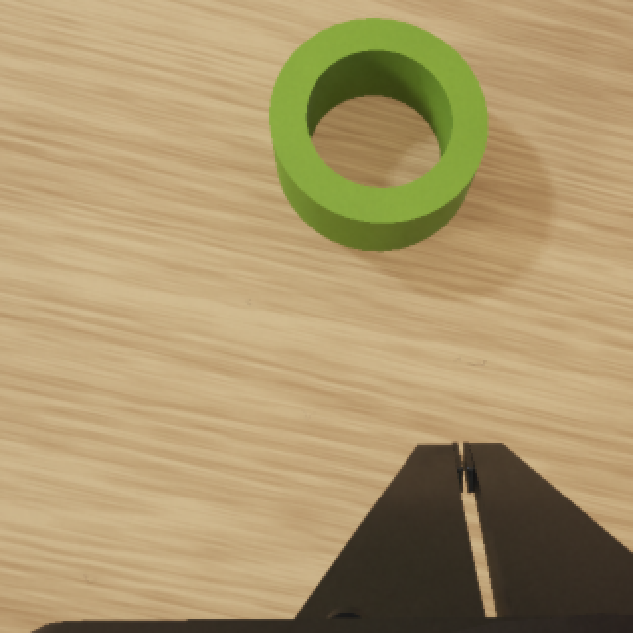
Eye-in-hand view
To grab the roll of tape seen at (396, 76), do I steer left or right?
Left.
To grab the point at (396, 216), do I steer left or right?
Left.
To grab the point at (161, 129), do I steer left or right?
Left.
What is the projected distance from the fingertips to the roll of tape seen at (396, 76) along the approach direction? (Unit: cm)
4.3 cm.
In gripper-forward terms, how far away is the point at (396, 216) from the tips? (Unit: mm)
19 mm.
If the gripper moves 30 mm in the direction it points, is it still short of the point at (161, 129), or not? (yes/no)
Yes.
